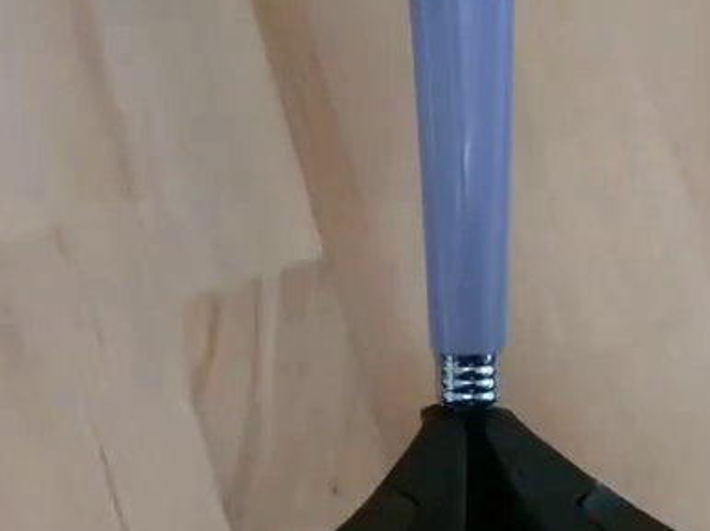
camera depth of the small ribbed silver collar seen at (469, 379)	11 centimetres.
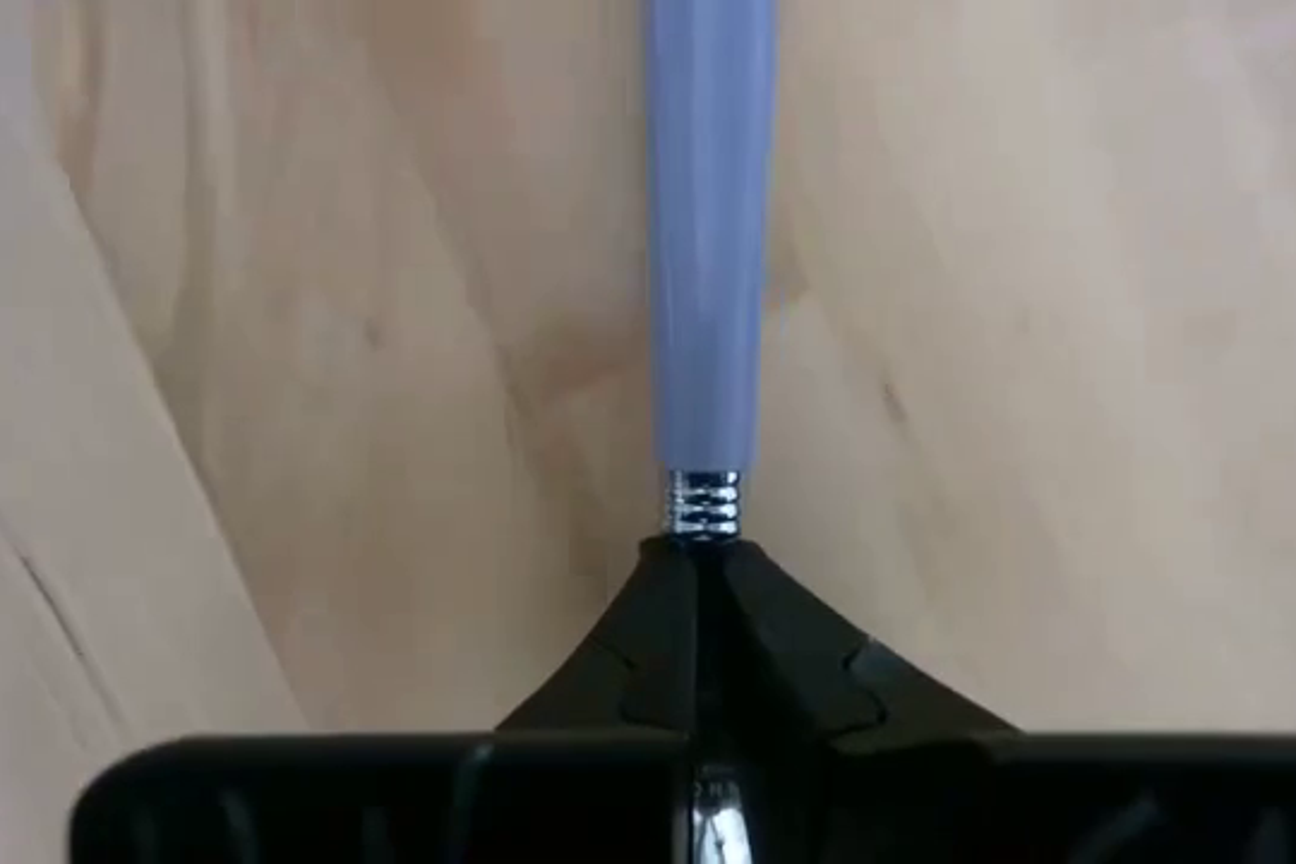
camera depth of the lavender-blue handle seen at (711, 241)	10 centimetres.
